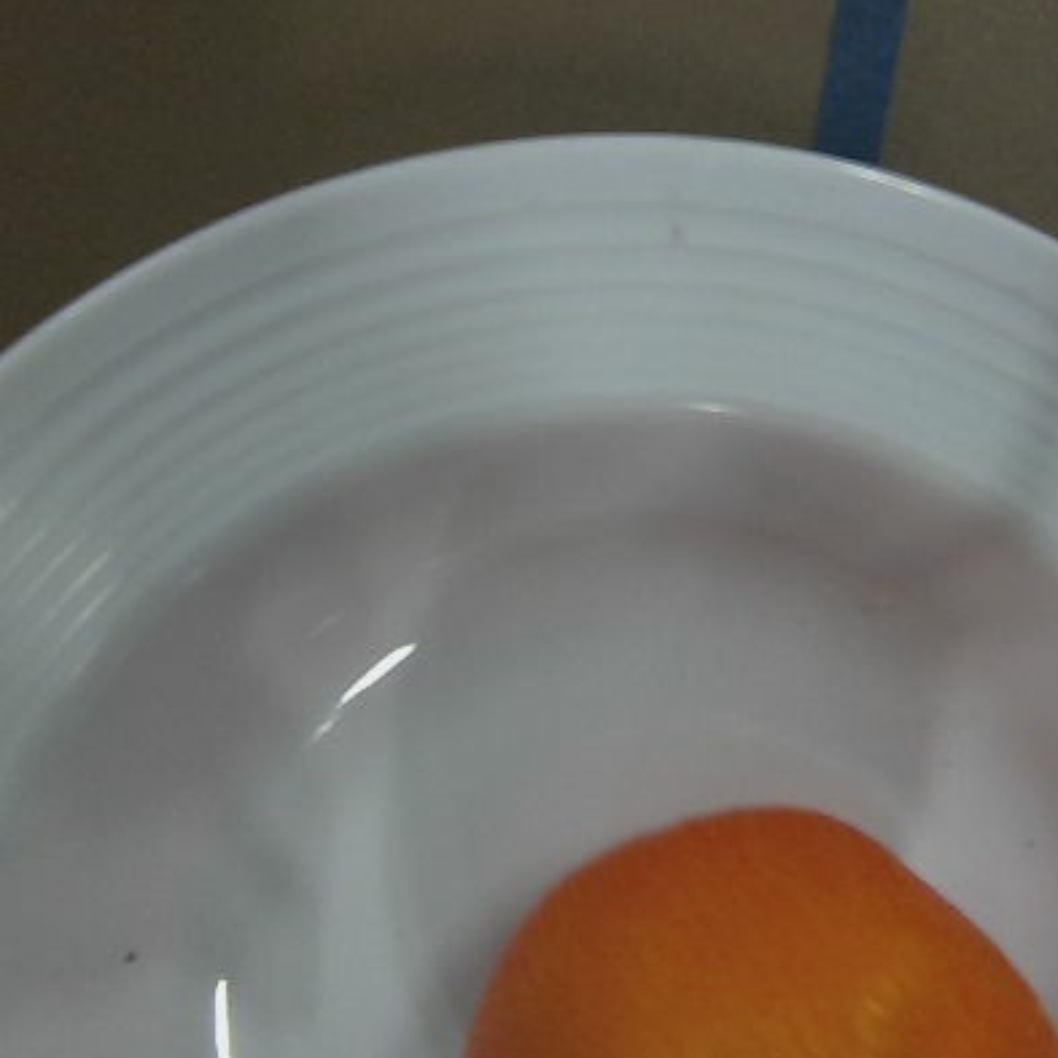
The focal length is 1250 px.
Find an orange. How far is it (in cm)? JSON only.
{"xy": [744, 986], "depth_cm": 12.9}
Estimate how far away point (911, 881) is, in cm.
14.9
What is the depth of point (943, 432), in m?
0.150
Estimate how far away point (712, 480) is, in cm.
15.6
